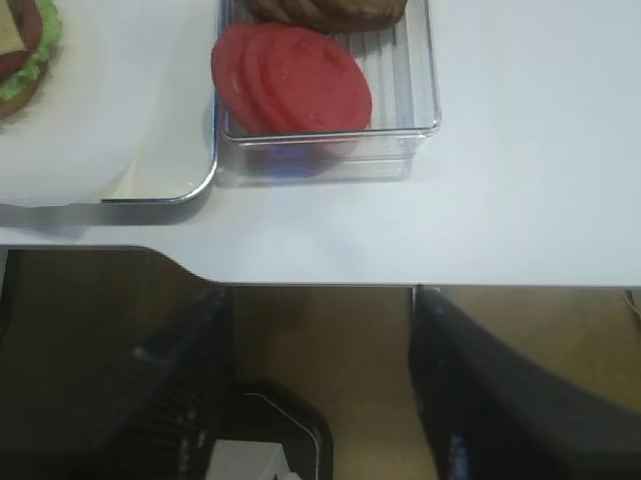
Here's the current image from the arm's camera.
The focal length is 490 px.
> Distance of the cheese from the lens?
32.1 cm, roughly.
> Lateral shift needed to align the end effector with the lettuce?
It comes to 20.6 cm to the left.
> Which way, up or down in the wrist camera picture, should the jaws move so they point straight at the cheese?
Looks like up.
